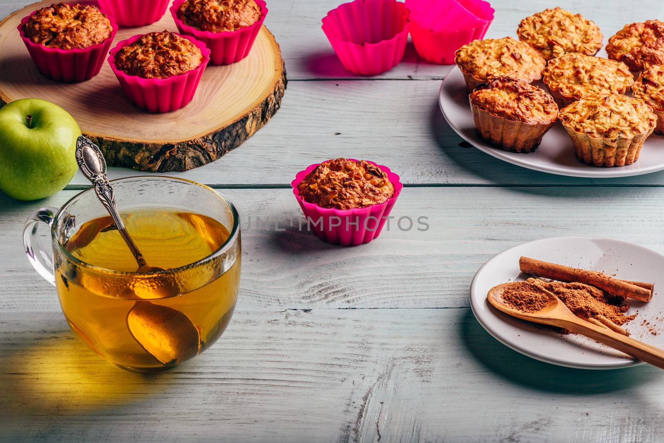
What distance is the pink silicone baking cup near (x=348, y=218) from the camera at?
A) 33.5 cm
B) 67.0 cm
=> B) 67.0 cm
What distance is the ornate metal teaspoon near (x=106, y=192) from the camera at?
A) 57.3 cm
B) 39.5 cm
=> A) 57.3 cm
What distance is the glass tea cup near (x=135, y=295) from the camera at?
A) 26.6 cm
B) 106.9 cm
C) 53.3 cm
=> C) 53.3 cm
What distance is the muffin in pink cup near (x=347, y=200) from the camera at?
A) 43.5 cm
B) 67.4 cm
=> B) 67.4 cm
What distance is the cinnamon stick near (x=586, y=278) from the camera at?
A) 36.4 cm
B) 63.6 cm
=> B) 63.6 cm
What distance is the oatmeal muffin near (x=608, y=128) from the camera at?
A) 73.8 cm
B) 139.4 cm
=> A) 73.8 cm
